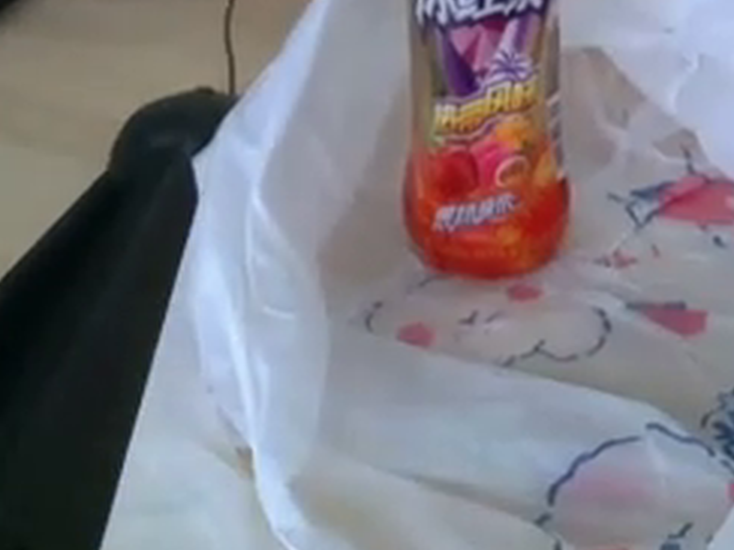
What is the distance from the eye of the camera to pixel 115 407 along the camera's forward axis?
10.1 centimetres

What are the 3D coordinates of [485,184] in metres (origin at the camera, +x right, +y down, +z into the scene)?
(0.043, -0.032, 0.352)

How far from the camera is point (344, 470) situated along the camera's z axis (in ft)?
0.974

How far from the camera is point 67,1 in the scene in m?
0.619

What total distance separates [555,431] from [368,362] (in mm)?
69

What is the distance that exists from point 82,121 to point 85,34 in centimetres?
10.0

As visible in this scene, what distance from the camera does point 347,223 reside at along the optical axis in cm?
39.3

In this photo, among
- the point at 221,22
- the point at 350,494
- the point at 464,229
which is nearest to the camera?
the point at 350,494

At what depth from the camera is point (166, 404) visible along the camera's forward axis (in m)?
0.299

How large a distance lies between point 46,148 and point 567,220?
0.251 metres

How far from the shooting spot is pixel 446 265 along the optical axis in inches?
14.90

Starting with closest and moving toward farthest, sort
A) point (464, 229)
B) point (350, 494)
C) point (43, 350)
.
point (43, 350), point (350, 494), point (464, 229)

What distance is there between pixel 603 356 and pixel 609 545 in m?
0.083

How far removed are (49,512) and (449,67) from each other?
0.261 metres

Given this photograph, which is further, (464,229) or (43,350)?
(464,229)

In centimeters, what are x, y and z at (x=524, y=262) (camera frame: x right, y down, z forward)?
(6.1, -0.4, 37.5)

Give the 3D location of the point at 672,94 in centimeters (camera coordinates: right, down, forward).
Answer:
(13.6, -8.0, 42.6)

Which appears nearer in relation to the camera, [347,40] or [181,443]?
[181,443]

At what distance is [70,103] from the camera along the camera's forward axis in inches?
20.42

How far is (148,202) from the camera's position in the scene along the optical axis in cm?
10.7

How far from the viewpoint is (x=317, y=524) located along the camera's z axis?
27.4cm

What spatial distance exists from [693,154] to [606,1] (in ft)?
0.263

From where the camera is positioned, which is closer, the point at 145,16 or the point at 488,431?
the point at 488,431
